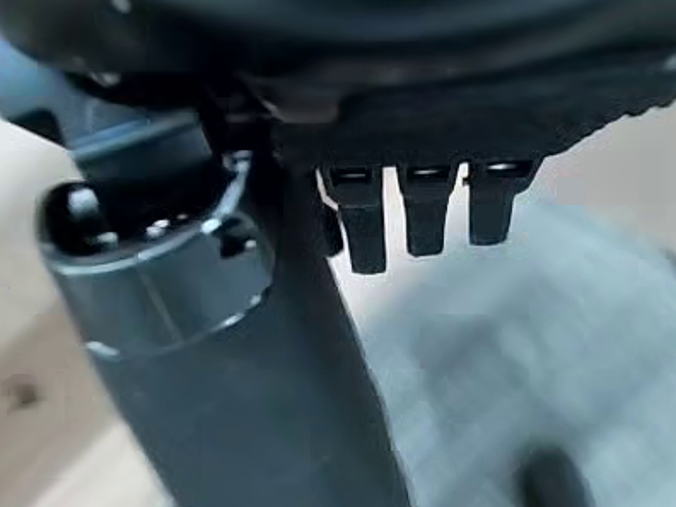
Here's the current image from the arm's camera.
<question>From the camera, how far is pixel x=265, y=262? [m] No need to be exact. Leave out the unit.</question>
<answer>0.07</answer>
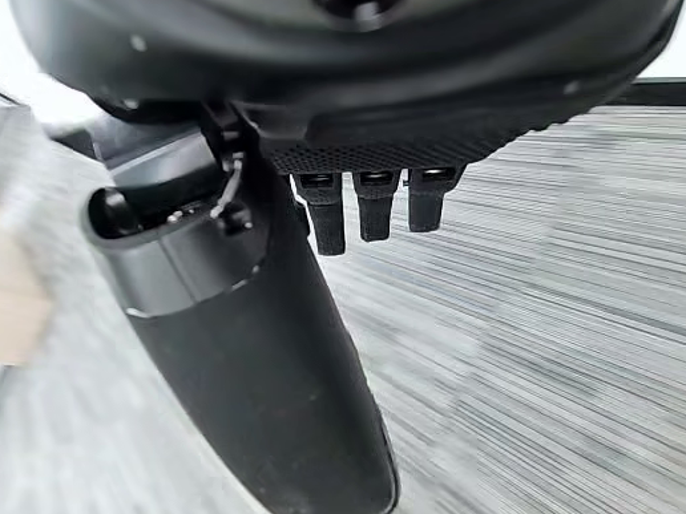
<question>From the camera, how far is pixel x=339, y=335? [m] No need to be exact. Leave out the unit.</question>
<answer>0.09</answer>
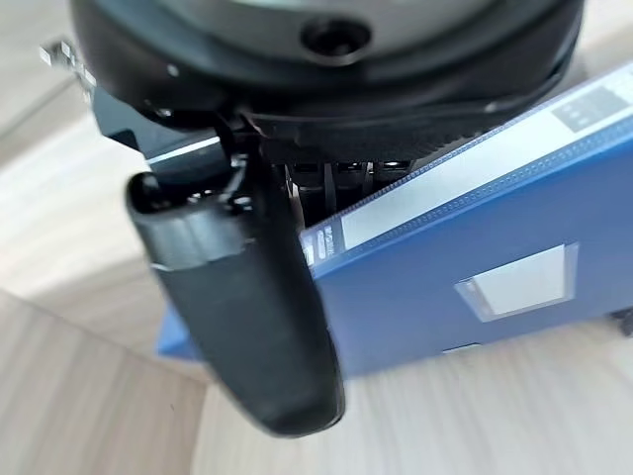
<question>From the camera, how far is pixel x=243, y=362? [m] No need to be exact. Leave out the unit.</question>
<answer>0.07</answer>
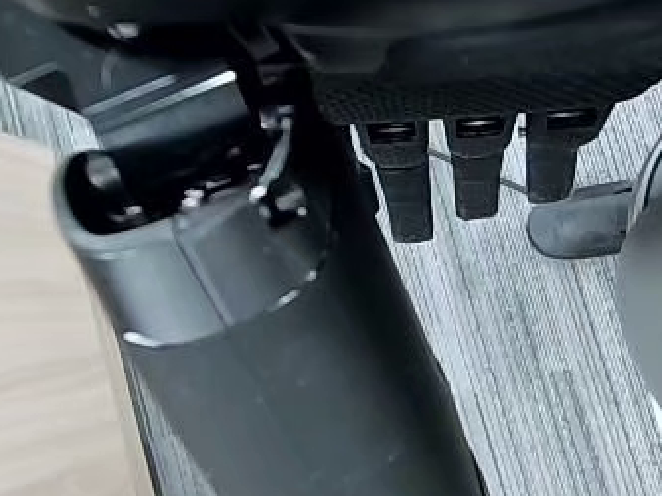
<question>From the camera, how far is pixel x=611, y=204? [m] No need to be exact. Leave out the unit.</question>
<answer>0.53</answer>
